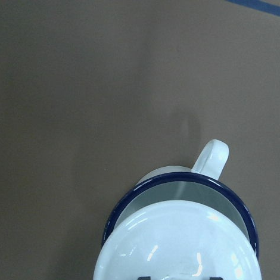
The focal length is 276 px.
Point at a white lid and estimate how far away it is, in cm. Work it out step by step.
Position in the image: (178, 241)
Edges: (105, 242), (249, 242)
Span in the image = 249 - 105 = 144 px
True span ≈ 8.3 cm
Depth = focal length · true span / span in the image = 276 · 8.3 / 144 = 15.9 cm
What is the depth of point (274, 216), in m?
0.29
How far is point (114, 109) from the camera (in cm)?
29.0
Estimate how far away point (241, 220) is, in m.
0.19
